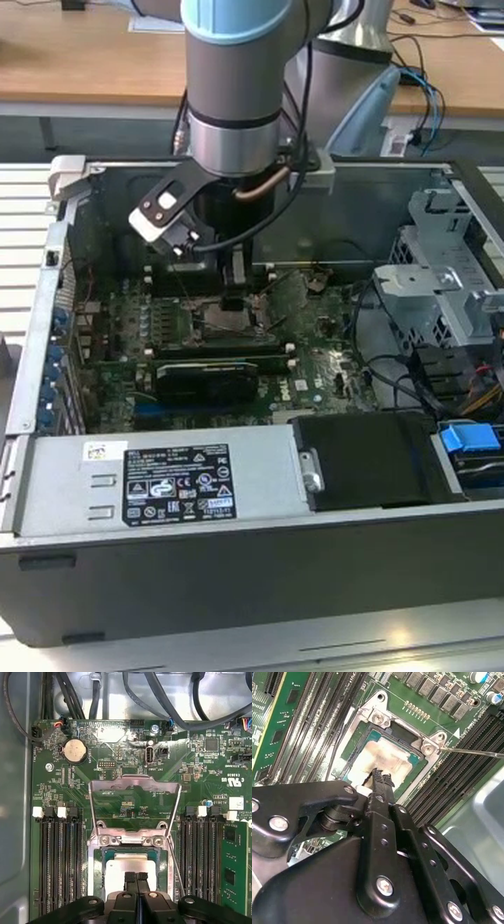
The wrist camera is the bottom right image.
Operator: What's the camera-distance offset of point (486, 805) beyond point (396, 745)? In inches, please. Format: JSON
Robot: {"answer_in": 1.0}
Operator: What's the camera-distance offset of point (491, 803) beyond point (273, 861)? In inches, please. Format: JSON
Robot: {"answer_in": 4.7}
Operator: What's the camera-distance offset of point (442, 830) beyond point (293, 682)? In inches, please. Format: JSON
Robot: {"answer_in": 3.7}
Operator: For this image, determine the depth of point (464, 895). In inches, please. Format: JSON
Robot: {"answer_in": 3.9}
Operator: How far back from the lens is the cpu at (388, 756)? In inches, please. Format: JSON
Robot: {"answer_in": 6.4}
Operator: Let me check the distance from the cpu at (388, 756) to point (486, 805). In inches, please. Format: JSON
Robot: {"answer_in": 3.8}
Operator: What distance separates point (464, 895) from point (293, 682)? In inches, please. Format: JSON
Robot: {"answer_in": 5.8}
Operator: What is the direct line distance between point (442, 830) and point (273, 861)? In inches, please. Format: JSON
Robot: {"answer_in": 7.1}
